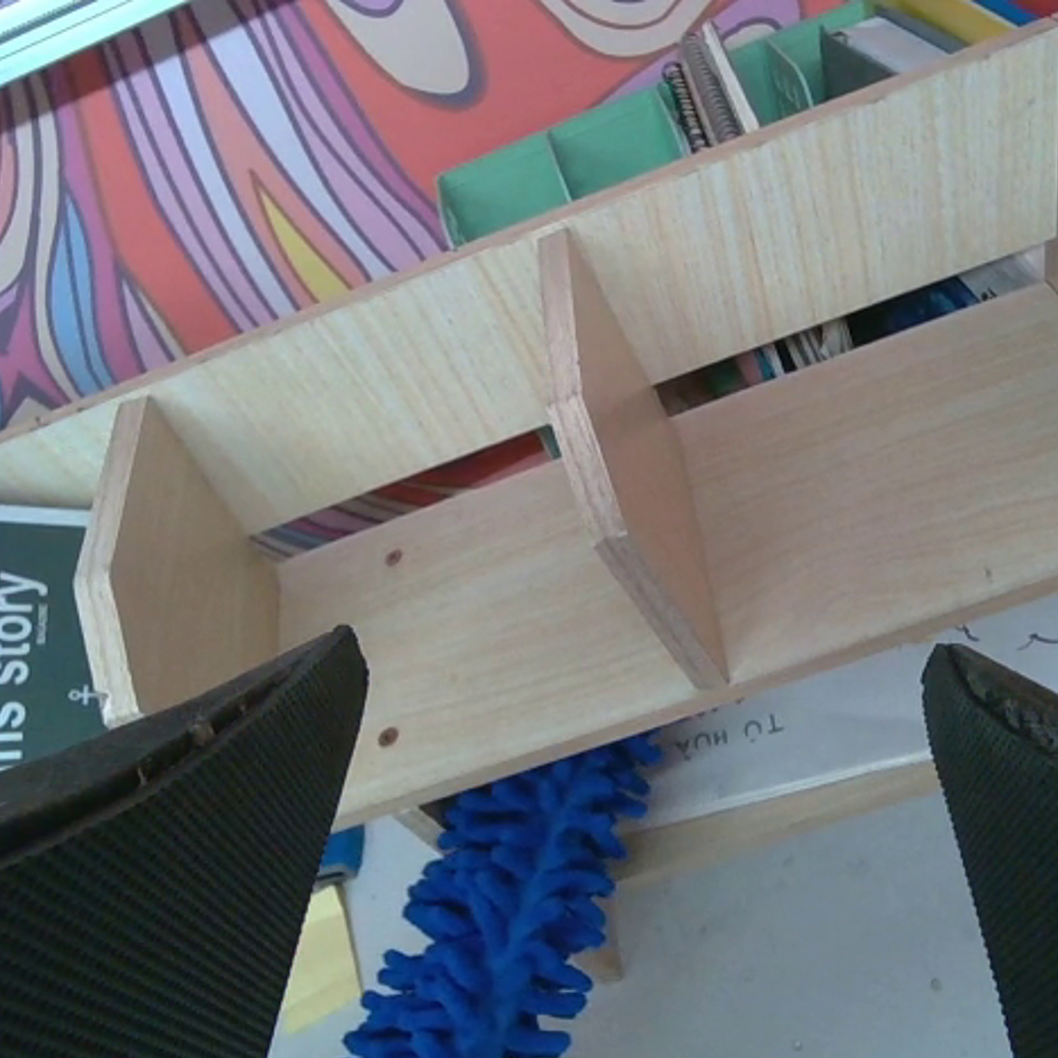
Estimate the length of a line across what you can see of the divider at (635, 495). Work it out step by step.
Actual span ≈ 16.5 cm
Edges: (554, 234), (693, 682)
Span in the image = √((693 − 554)² + (682 − 234)²) = 469 px
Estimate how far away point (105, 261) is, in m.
0.606
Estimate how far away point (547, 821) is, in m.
0.350
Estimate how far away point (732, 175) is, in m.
0.319
